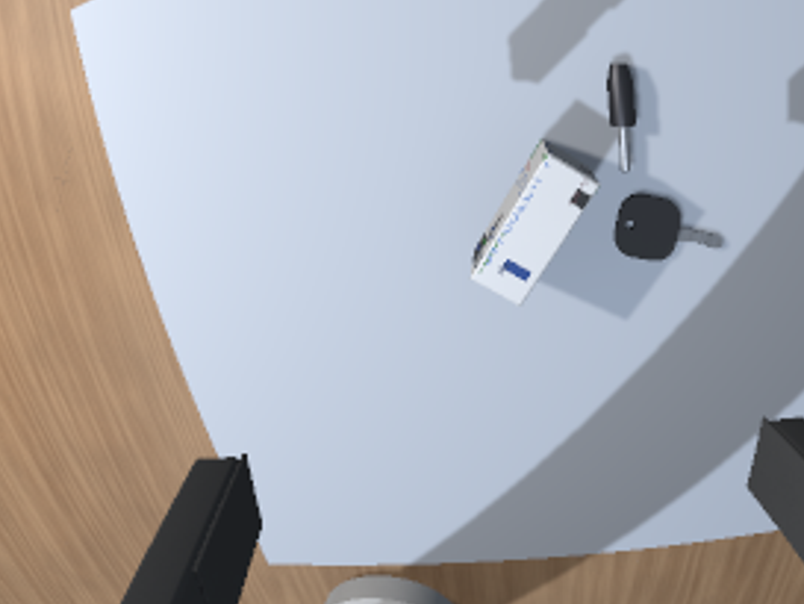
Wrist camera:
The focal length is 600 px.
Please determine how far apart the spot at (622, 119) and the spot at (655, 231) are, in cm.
5 cm
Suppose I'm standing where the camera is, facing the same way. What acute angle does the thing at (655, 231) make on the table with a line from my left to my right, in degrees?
5°
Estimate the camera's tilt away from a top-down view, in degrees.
26°
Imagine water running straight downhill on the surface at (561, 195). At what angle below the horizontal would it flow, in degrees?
0°
